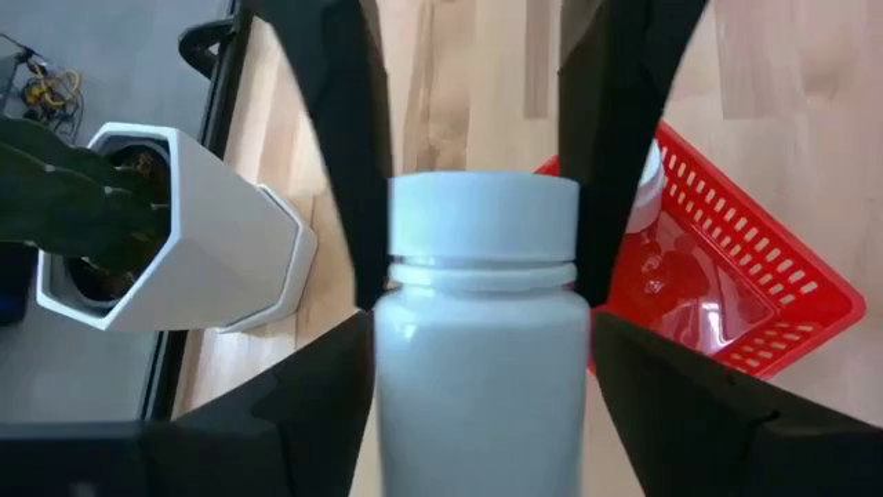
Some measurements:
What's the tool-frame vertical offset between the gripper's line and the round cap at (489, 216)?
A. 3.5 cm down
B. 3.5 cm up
B. 3.5 cm up
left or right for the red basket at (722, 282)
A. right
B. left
A. right
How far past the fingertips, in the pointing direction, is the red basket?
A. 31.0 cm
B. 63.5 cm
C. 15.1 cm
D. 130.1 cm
C. 15.1 cm
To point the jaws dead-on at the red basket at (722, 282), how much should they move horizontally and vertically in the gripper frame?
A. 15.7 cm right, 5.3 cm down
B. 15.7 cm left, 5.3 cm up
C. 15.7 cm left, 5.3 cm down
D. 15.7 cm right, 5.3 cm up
A. 15.7 cm right, 5.3 cm down
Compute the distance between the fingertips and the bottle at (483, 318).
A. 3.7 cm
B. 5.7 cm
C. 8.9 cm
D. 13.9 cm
A. 3.7 cm
